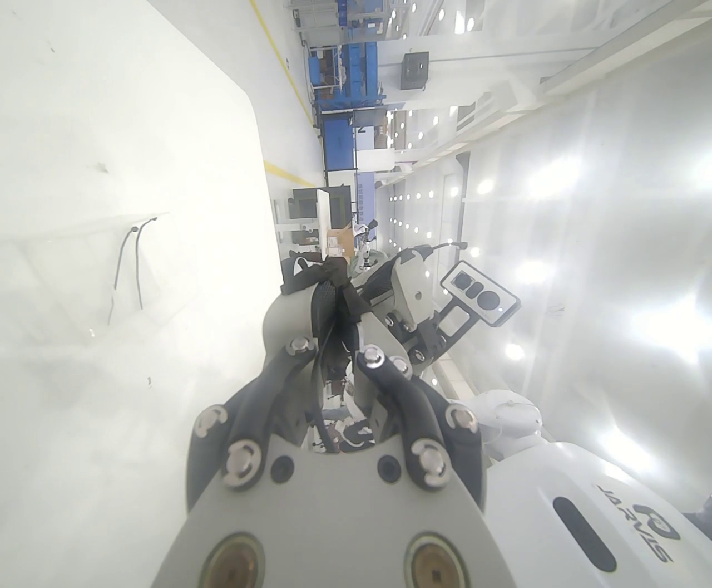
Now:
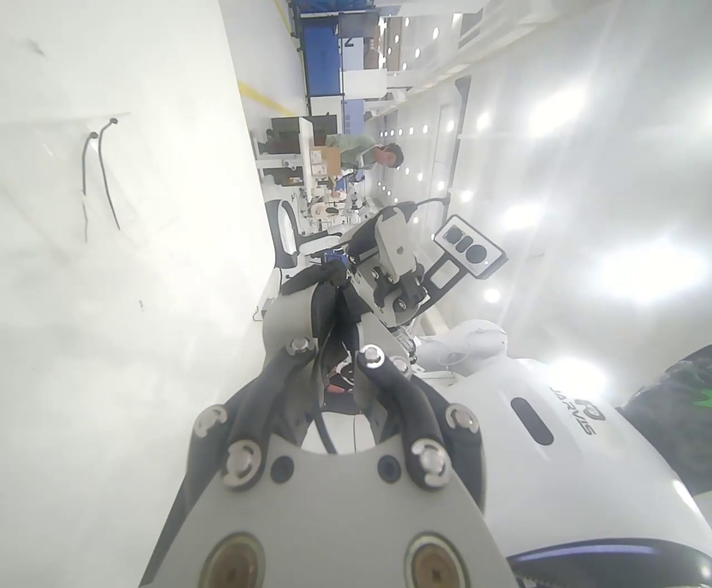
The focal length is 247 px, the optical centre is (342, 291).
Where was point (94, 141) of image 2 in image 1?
[134, 234]
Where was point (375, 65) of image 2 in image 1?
[384, 146]
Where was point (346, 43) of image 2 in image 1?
[359, 130]
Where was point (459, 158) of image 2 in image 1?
[465, 218]
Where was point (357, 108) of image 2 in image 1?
[369, 178]
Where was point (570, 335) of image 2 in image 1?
[610, 399]
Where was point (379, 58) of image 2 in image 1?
[387, 140]
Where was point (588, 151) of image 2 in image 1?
[592, 211]
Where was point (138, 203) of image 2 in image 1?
[164, 282]
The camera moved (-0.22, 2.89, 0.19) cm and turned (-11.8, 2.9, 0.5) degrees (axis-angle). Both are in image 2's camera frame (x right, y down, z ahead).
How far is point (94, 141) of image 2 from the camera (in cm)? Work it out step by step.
In image 1: (134, 234)
Lens distortion: small
Without the rotation = (134, 234) rotated by (11.8, -2.9, -0.5) degrees = (94, 175)
Parallax in y = 175 − 141 = 34 px
Pixels from centre = 175 − 291 = -116 px
Depth = (focal length × move down − pixels from centre × move ahead) / parallax = (247 × 2.89 − (-116) × 0.19) / 34 = (713.83 − (-22.04)) / 34 = 735.87 / 34 = 21.6 cm
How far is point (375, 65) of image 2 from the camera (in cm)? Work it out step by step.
In image 1: (384, 146)
Lens distortion: small
Without the rotation = (384, 146) rotated by (11.8, -2.9, -0.5) degrees = (375, 68)
Parallax in y = 68 − 65 = 3 px, too small to triangulate
Depth by eye ≈ 536.1 cm
